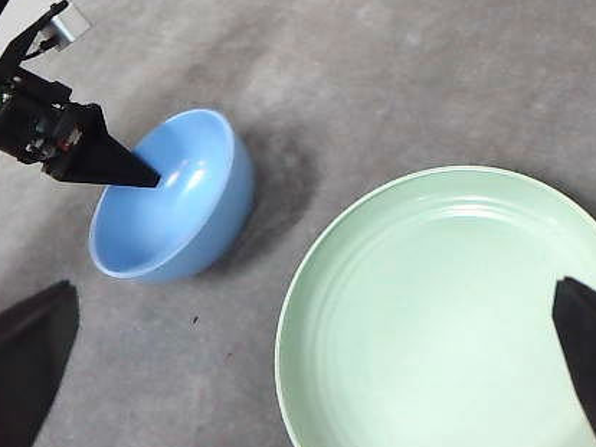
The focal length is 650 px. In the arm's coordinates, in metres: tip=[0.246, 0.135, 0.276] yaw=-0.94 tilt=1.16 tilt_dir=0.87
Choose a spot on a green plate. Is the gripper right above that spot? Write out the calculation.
Green plate: pixel (423, 377)
Going straight down, the gripper lands: below the picture
Gap right in the picture: about -0.062 m
Gap up in the picture: about 0.083 m
Picture right, in the arm's axes = (cos(yaw), sin(yaw)) = (cos(-0.94), sin(-0.94)) = (0.590, -0.808)
Picture up, in the arm's axes = (-sin(yaw), cos(yaw)) = (0.808, 0.590)
Move = gap right * picture right + gap up * picture up = -0.062 * (0.590, -0.808) + 0.083 * (0.808, 0.590) = (0.030, 0.099) m
Goal = tip + move = (0.246, 0.135) + (0.030, 0.099) = (0.276, 0.234) m
Distance to move = sqrt(0.030^2 + 0.099^2) = 0.103 m
Lined up (within 0.02 m)? 0.103 >= 0.02, so no
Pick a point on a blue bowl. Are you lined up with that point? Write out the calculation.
Blue bowl: pixel (164, 232)
Going straight down, the gripper lands: below the picture
Gap right in the picture: about -0.248 m
Gap up in the picture: about 0.220 m
Picture right, in the arm's axes = (cos(yaw), sin(yaw)) = (cos(-0.94), sin(-0.94)) = (0.590, -0.808)
Picture up, in the arm's axes = (-sin(yaw), cos(yaw)) = (0.808, 0.590)
Move = gap right * picture right + gap up * picture up = -0.248 * (0.590, -0.808) + 0.220 * (0.808, 0.590) = (0.031, 0.330) m
Goal = tip + move = (0.246, 0.135) + (0.031, 0.330) = (0.277, 0.465) m
Distance to move = sqrt(0.031^2 + 0.330^2) = 0.331 m
Lined up (within 0.02 m)? 0.331 >= 0.02, so no
